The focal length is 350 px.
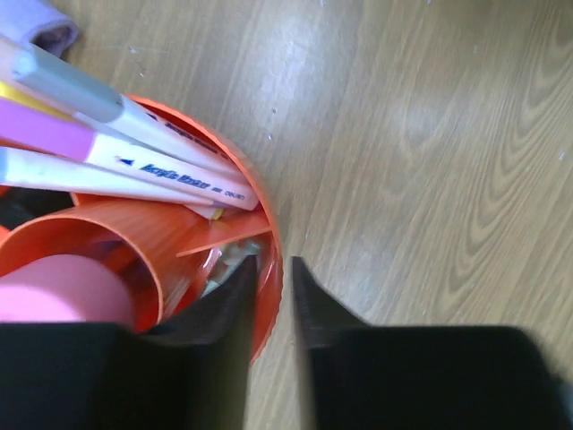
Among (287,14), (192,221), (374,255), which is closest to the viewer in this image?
(192,221)

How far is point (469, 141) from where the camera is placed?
9.38 inches

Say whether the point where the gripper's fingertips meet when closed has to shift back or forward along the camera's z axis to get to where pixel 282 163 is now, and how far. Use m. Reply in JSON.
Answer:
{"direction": "forward", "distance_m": 0.087}

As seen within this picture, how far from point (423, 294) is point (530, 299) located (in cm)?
8.2

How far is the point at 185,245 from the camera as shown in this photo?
149 millimetres

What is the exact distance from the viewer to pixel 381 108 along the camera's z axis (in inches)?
9.15

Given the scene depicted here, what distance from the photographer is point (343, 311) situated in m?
0.088

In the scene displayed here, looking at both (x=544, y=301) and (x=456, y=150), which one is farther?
(x=544, y=301)

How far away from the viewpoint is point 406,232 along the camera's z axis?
24.7 centimetres

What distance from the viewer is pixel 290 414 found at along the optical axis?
266mm

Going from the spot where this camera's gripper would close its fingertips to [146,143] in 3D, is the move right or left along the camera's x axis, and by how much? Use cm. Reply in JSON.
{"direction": "left", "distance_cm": 4.7}

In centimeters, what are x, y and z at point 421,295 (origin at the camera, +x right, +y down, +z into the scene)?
(9.7, 5.5, 25.5)

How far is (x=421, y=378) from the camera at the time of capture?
0.100ft

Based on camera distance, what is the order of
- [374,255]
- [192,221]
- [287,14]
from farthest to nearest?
[374,255] → [287,14] → [192,221]

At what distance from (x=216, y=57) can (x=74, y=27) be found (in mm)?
84

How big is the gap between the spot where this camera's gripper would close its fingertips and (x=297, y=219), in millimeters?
96

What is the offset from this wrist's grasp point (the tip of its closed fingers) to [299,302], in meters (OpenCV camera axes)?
(0.009, 0.003, -0.055)

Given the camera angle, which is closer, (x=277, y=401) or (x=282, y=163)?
(x=282, y=163)

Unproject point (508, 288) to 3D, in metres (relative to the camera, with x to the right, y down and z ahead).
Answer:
(0.163, 0.051, 0.256)

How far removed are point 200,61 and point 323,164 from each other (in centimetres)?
10.3

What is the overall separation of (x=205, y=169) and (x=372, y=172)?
0.419 ft

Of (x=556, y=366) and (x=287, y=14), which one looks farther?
(x=556, y=366)

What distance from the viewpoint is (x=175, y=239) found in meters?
0.145

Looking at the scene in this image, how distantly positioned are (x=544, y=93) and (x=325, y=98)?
0.491 feet

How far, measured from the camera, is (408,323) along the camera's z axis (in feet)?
0.846

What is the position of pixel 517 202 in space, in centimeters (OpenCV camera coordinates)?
(16.2, -1.2, 24.6)

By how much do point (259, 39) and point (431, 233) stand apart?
17.5 centimetres
